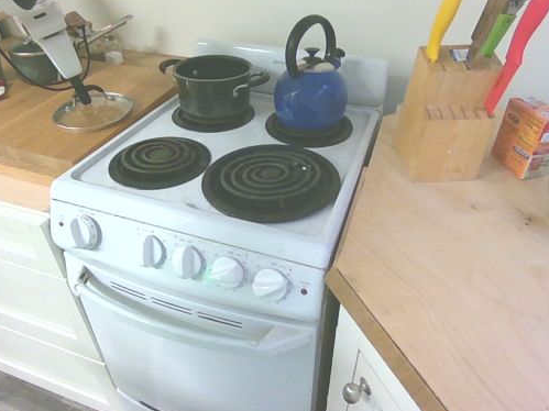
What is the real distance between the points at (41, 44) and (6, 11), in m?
0.083
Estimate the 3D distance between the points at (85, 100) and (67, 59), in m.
0.145
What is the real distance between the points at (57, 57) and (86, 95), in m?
0.144
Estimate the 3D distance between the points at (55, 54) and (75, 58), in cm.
3.3
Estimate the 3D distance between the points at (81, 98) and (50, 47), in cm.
16.0
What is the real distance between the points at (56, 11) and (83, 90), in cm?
17.3
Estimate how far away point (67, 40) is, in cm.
76.2
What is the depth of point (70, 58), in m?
0.774
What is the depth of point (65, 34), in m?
0.761
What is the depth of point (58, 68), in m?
0.771
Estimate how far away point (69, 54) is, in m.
0.770
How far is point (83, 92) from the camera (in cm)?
89.2
